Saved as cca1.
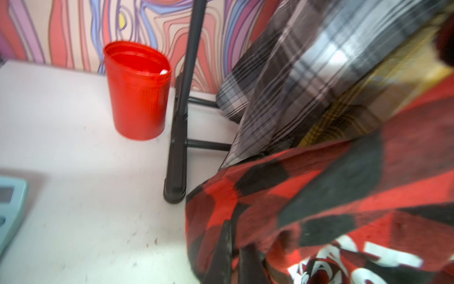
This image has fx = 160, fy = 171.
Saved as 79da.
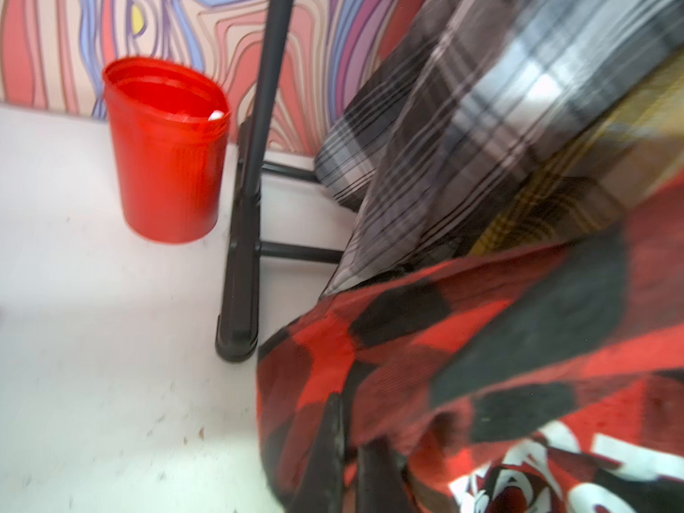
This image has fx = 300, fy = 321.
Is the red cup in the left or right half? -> left
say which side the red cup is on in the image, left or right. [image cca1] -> left
